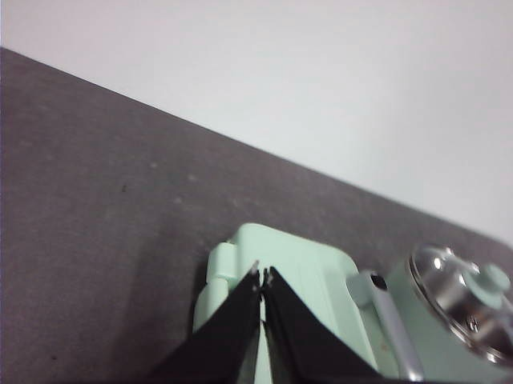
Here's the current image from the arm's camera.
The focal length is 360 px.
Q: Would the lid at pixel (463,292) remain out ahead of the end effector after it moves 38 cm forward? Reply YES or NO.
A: NO
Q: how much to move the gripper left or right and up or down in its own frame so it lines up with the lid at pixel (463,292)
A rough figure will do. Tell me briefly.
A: Move the gripper 9 in right and 7 in down.
